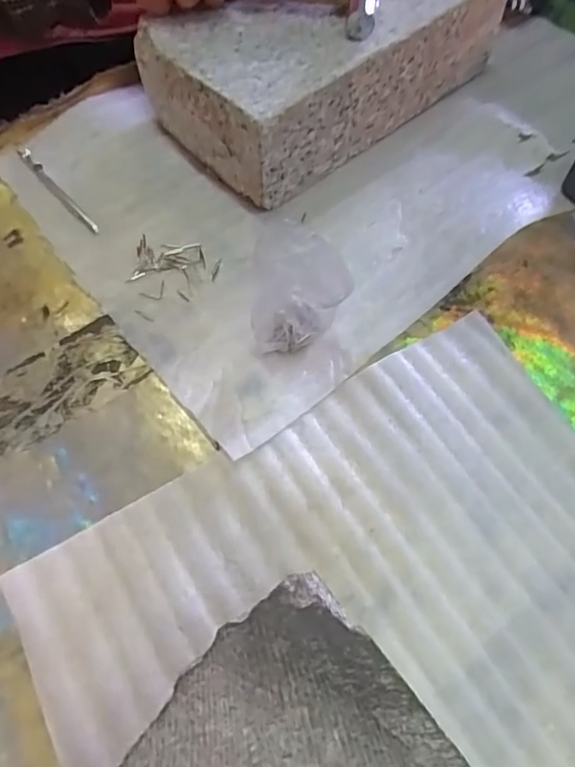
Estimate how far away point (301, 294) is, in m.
0.30
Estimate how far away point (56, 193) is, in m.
0.41
